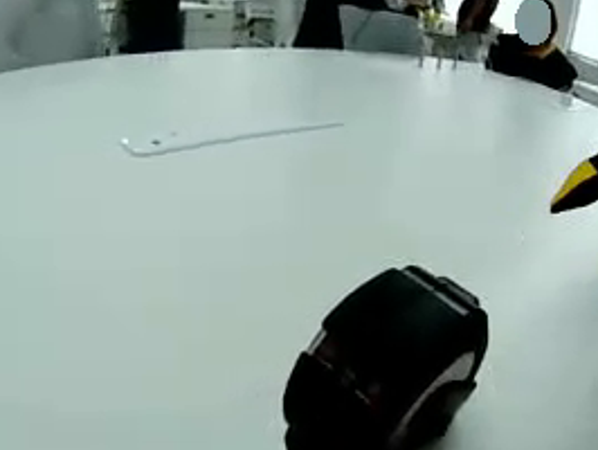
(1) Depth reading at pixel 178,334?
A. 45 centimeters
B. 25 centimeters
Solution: B. 25 centimeters
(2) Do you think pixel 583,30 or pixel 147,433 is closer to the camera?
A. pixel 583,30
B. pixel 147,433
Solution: B. pixel 147,433
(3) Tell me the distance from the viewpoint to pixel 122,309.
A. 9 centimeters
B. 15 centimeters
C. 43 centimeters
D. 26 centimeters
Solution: D. 26 centimeters
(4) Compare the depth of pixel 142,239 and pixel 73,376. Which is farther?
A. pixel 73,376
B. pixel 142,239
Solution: B. pixel 142,239
